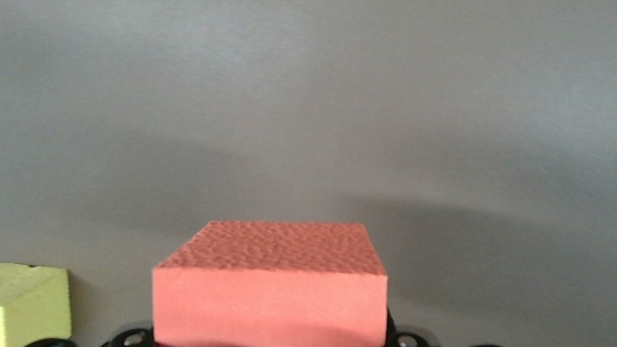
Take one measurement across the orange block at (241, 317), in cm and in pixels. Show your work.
Physical span ≈ 6.2 cm
Endpoints: (153, 317), (385, 317)
Span in pixels = 385 - 153 = 232 px
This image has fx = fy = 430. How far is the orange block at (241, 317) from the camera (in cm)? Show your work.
Depth = focal length × physical span / span in pixels = 430 × 6.2 / 232 = 11.5 cm
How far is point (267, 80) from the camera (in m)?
0.299
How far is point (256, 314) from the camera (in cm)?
11.3
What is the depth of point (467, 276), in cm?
30.1
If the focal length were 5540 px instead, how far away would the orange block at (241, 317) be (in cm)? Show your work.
Depth = focal length × physical span / span in pixels = 5540 × 6.2 / 232 = 148.1 cm
